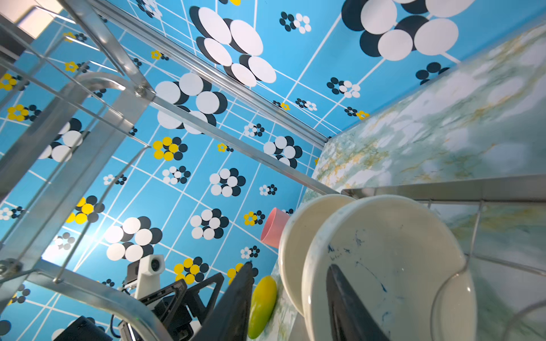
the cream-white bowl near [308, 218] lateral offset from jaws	Right 0.023 m.
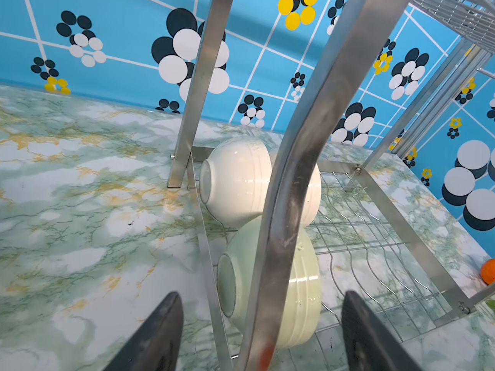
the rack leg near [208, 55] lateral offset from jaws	Left 0.055 m.
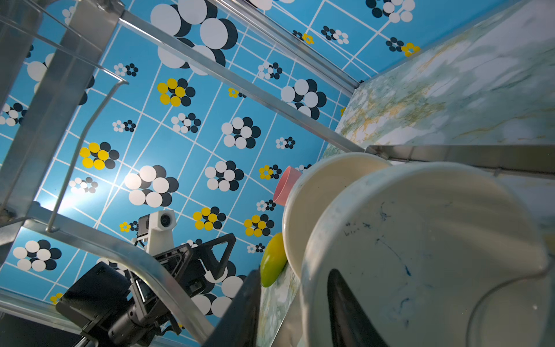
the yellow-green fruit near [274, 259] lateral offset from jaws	Left 0.033 m.
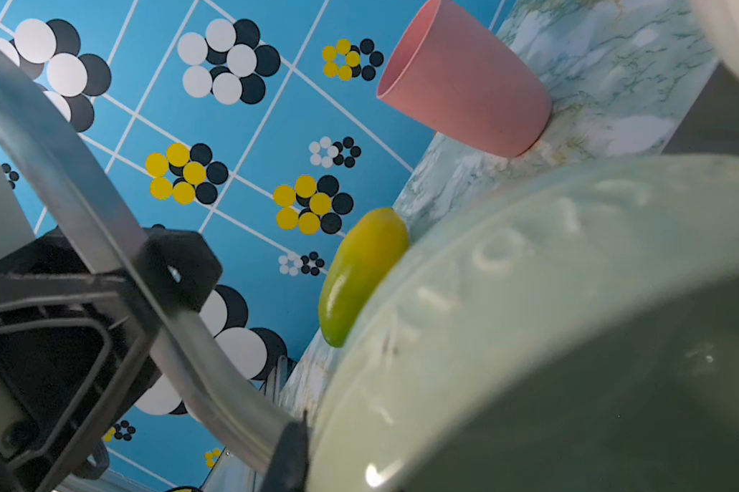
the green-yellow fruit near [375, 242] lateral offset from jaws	Right 0.051 m.
